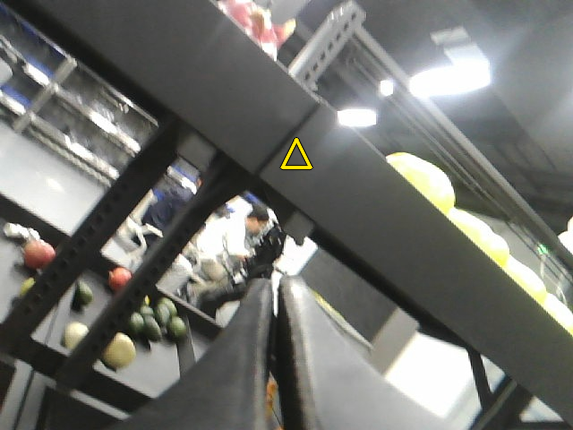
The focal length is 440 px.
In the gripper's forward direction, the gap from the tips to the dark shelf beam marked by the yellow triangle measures 323 millimeters.
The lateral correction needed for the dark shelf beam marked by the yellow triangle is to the right.
